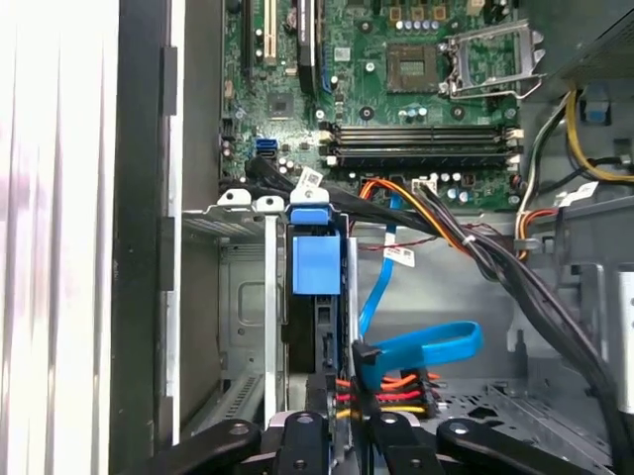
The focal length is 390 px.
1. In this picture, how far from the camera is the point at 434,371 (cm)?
around 32.8 centimeters
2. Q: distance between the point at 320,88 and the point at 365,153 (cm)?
around 6.6 centimeters
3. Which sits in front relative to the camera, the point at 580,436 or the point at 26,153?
the point at 580,436
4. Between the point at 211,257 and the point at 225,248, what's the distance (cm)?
around 2.7 centimeters
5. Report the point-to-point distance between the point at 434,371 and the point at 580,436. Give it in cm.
around 11.1 centimeters
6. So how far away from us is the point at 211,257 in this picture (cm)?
around 30.7 centimeters
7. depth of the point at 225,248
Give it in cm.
around 33.2 centimeters
